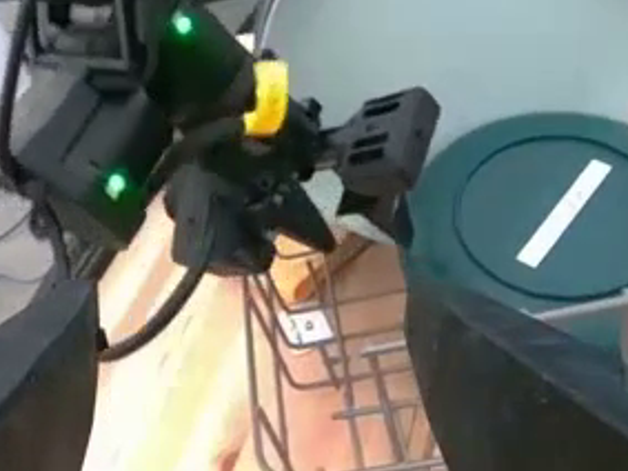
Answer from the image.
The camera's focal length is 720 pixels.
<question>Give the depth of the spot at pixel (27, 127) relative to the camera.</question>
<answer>roughly 11.8 inches</answer>
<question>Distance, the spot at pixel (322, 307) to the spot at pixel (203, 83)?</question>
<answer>roughly 11.4 inches</answer>
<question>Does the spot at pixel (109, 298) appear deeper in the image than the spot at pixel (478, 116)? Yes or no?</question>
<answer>yes</answer>
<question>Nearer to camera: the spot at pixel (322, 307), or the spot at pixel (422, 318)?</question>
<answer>the spot at pixel (422, 318)</answer>
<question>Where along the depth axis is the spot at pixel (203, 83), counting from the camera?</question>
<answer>roughly 13.4 inches</answer>
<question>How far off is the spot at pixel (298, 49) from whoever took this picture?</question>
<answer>roughly 18.4 inches</answer>
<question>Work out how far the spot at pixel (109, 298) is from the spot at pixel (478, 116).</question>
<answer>roughly 15.3 inches</answer>
